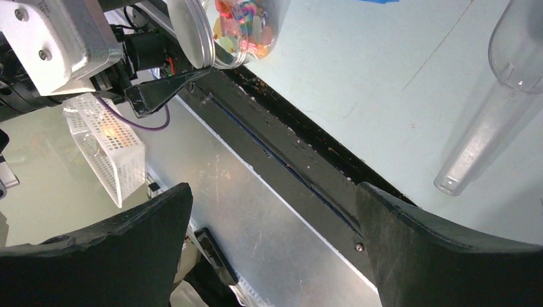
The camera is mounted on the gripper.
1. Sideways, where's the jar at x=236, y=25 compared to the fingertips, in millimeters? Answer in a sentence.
The off-center distance of the jar at x=236, y=25 from the gripper centerline is 43 mm left.
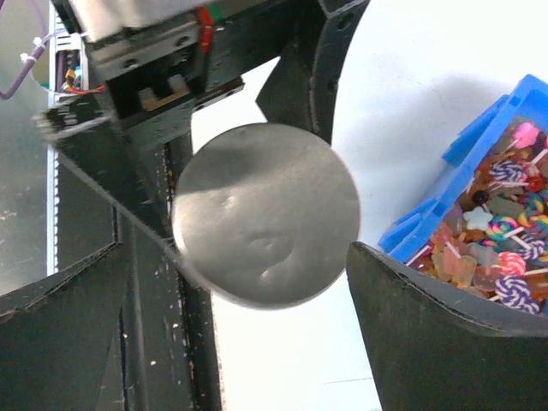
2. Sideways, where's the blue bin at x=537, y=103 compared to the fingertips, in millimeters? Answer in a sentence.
The off-center distance of the blue bin at x=537, y=103 from the gripper centerline is 276 mm right.
